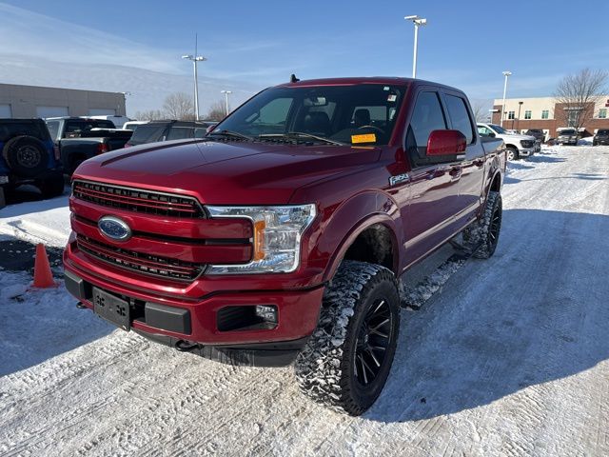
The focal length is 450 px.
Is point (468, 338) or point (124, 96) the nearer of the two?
point (468, 338)

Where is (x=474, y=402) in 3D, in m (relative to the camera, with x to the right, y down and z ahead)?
(1.05, 1.07, 2.75)

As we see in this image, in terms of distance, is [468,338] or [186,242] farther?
[468,338]

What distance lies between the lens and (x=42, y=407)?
2.63 m

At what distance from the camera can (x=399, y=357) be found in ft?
10.6

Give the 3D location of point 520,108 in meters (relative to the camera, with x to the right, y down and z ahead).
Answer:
(37.39, -20.88, 77.56)

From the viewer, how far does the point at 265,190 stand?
2107 millimetres

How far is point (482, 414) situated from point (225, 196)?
1.98 m

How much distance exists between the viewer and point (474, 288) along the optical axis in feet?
14.9

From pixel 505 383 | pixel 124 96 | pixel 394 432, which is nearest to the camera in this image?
pixel 394 432

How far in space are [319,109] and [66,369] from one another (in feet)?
8.55

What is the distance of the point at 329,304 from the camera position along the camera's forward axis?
2412mm

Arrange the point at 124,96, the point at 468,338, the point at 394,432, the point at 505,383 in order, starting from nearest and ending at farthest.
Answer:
the point at 394,432 < the point at 505,383 < the point at 468,338 < the point at 124,96

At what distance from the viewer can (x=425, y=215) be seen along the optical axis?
3523mm

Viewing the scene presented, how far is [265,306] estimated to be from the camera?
2.16 m

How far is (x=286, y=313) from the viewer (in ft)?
7.06

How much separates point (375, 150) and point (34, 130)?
895 cm

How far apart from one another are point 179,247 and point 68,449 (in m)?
1.23

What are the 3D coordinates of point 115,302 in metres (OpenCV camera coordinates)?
(-1.01, 0.39, 2.38)

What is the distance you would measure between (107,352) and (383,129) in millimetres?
2542

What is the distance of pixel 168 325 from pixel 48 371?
4.65 feet

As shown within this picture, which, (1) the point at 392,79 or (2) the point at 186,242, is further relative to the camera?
(1) the point at 392,79

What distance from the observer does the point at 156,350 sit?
328 cm
